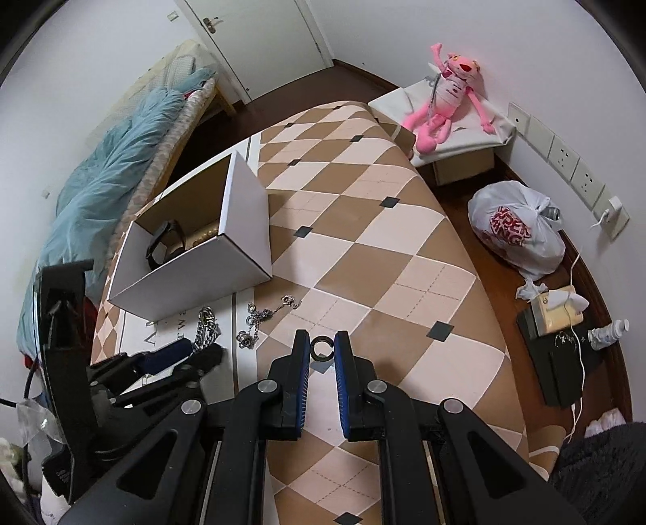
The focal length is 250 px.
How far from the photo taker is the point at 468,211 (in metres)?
0.609

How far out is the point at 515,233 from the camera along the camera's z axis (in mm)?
414

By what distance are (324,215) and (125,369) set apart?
22.3 cm

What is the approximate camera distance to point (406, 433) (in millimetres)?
55

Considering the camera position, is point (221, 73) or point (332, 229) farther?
point (221, 73)

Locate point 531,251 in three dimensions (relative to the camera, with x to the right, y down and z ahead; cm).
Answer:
(48.1, -5.4, 41.7)

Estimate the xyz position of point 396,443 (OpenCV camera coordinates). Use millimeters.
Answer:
(20, 44, 52)

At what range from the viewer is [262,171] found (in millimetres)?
311

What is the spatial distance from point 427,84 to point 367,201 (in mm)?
857

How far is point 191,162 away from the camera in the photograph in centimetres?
162.4

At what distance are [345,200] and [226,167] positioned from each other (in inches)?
5.18

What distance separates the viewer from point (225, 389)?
0.184 meters

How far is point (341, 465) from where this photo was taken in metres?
0.129

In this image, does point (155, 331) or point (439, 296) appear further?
point (155, 331)

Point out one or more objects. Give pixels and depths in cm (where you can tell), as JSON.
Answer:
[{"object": "pink plush toy", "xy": [447, 96], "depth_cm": 53.6}, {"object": "white plastic bag", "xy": [516, 234], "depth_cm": 41.3}, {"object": "chain", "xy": [205, 326]}, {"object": "tissue box", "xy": [555, 311]}, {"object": "small dark ring", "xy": [322, 348]}, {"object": "checkered table", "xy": [363, 263], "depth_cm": 19.4}]

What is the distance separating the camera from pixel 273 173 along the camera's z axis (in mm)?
298

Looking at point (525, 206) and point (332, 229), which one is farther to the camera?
point (525, 206)

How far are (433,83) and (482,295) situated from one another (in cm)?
89.3
